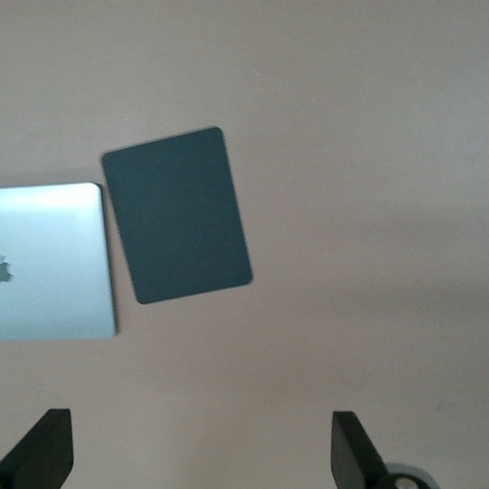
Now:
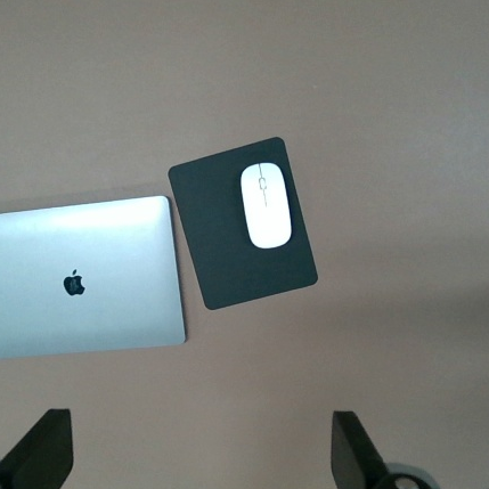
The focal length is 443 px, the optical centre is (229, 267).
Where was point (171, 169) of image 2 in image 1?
[104, 155]
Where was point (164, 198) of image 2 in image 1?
[95, 186]
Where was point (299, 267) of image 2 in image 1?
[233, 265]
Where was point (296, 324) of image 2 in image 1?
[230, 323]
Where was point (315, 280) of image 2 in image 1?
[249, 280]
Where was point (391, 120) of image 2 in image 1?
[338, 113]
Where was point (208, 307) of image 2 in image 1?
[139, 301]
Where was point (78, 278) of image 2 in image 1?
[4, 265]
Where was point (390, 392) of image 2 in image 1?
[324, 398]
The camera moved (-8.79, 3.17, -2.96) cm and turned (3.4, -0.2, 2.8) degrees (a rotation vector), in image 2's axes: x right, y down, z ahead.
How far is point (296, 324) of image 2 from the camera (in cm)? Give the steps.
In image 1: (230, 323)
Lens distortion: small
Corrected for the turn = (230, 323) rotated by (-3.4, 0.2, -2.8) degrees = (235, 350)
Parallax in x = 235 - 296 = -61 px
Pixels from centre = 235 - 229 = 6 px
Depth = (focal length * move right - pixels from centre * move ahead) / parallax = (443 * (-8.79) - 6 * (-2.96)) / (-61) = (-3893.97 - (-17.76)) / (-61) = -3876.21 / (-61) = 63.5 cm
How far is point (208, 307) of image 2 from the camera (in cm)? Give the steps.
In image 1: (139, 301)
Lens distortion: small
Corrected for the turn = (139, 301) rotated by (-3.4, 0.2, -2.8) degrees = (142, 332)
Parallax in x = 142 - 208 = -66 px
Pixels from centre = 142 - 229 = -87 px
Depth = (focal length * move right - pixels from centre * move ahead) / parallax = (443 * (-8.79) - (-87) * (-2.96)) / (-66) = (-3893.97 - 257.52) / (-66) = -4151.49 / (-66) = 62.9 cm
